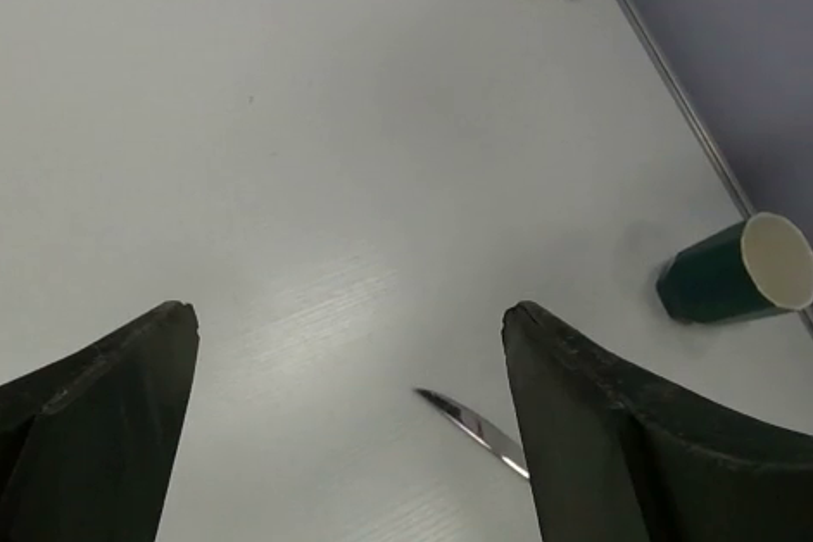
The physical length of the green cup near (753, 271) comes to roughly 12.6 centimetres.
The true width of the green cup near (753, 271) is 7.3 centimetres.
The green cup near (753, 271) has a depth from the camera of 53.3 centimetres.
